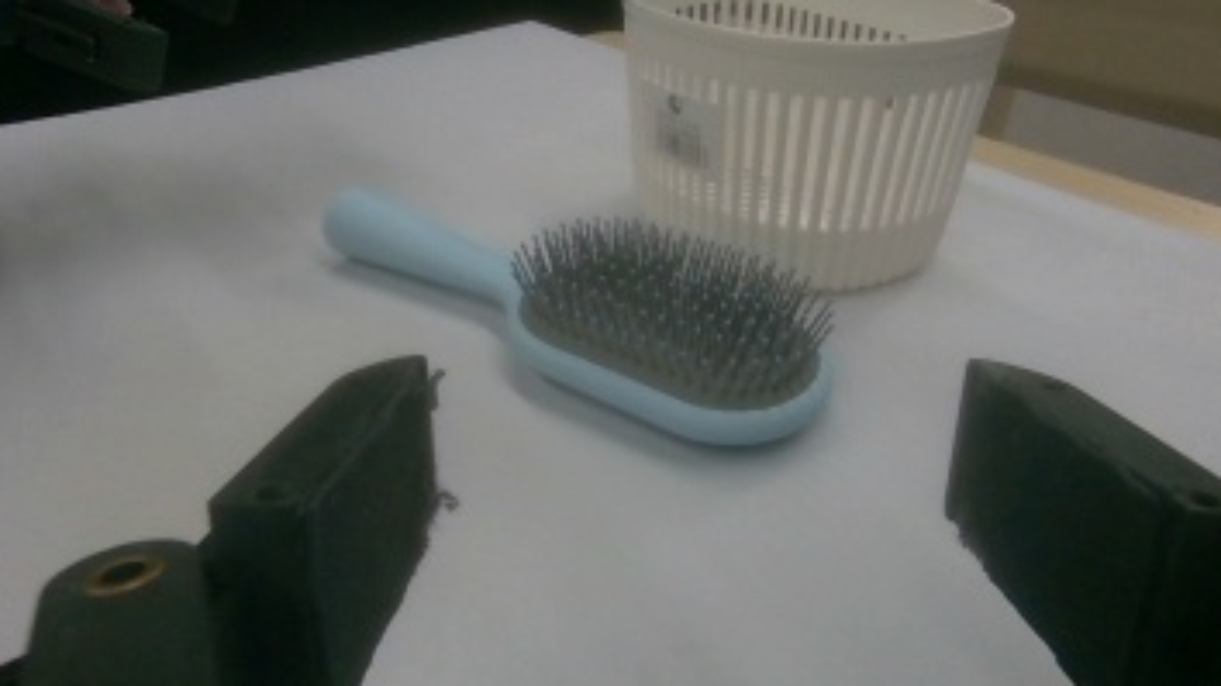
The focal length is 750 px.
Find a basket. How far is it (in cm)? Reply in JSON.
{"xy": [815, 67], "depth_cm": 25.2}
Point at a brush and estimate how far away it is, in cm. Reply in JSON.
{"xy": [657, 322], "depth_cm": 24.0}
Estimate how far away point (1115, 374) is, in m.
0.27
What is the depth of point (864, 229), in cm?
28.9
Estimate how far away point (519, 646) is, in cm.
18.4
